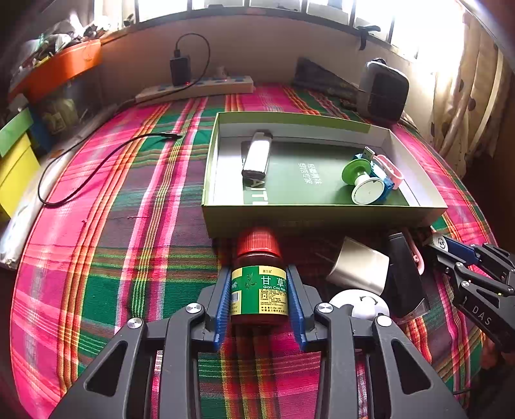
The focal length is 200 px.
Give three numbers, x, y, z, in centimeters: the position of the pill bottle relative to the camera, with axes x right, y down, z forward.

0.1, 2.9, 9.6

